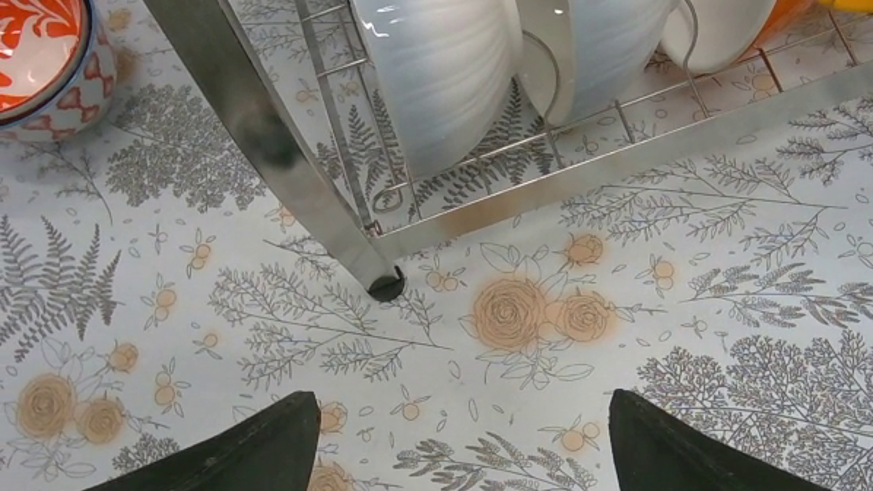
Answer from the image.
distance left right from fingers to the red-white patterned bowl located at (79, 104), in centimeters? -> left 23.6
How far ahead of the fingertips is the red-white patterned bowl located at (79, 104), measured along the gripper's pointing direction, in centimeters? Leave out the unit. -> 24.5
